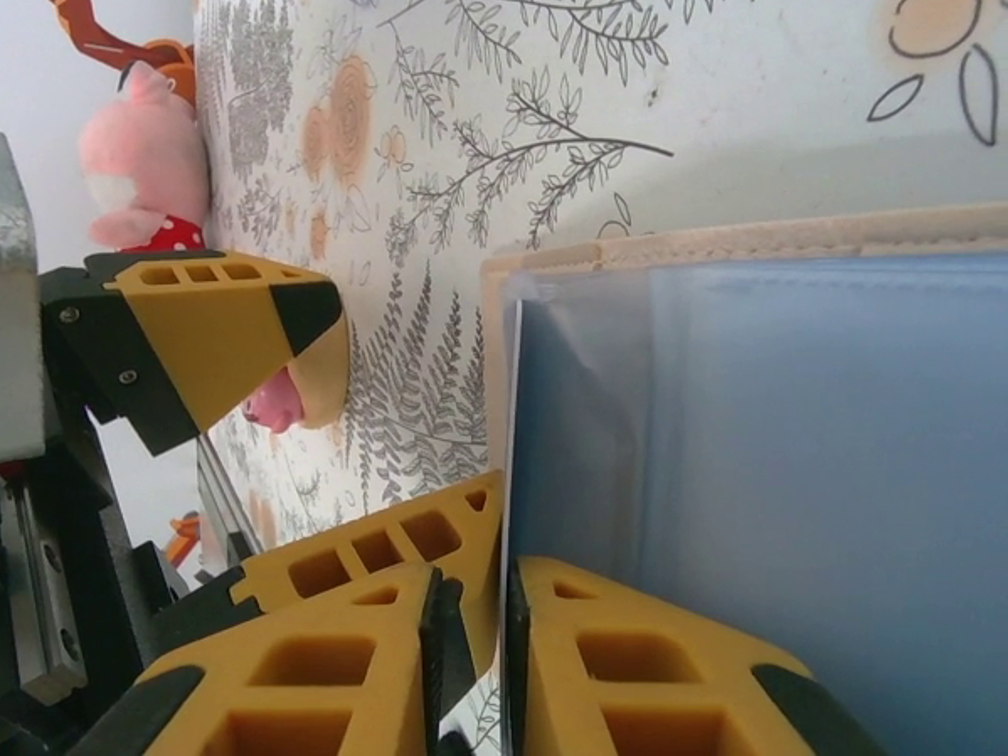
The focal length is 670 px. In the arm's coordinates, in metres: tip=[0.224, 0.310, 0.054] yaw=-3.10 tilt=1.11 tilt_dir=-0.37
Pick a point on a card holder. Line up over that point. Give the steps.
Card holder: at (773, 436)
Going straight down, the gripper lands at: (681, 540)
Offset right in the image ≈ 0.018 m
Offset up in the image ≈ 0.020 m
Image right, in the arm's axes = (cos(yaw), sin(yaw)) = (cos(-3.10), sin(-3.10)) = (-0.999, -0.042)
Image up, in the arm's axes = (-sin(yaw), cos(yaw)) = (0.042, -0.999)
Move = offset right × image right + offset up × image up = 0.018 × (-0.999, -0.042) + 0.020 × (0.042, -0.999) = (-0.017, -0.021) m
New position = tip + move = (0.224, 0.310) + (-0.017, -0.021) = (0.207, 0.289) m
Length of the move = √((-0.017)² + (-0.021)²) = 0.027 m
Already lined up (within 0.02 m)? 0.027 ≥ 0.02, so no
